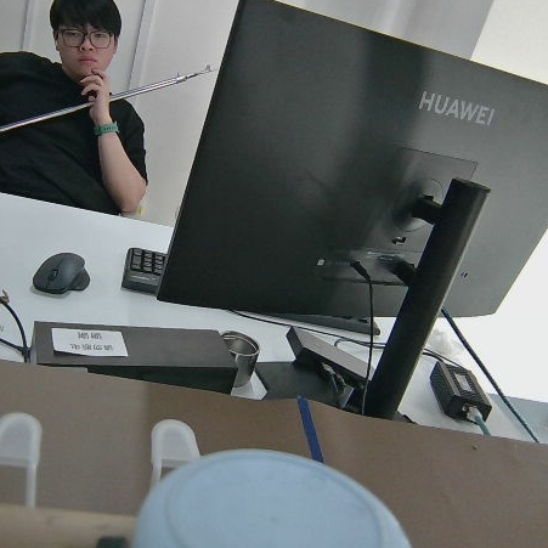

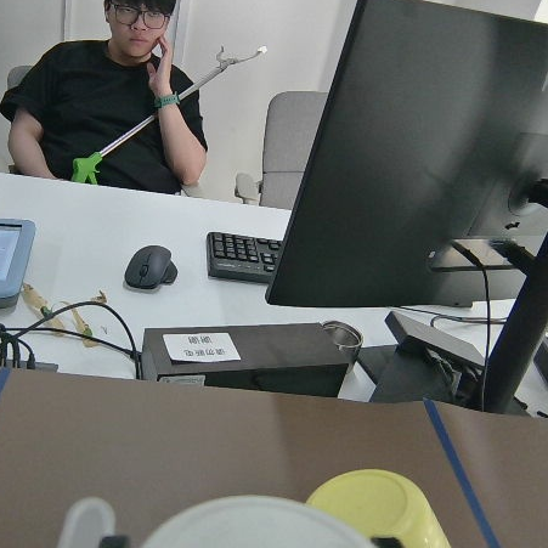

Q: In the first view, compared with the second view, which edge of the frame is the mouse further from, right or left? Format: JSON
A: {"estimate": "right"}
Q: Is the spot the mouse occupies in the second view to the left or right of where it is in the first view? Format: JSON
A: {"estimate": "right"}
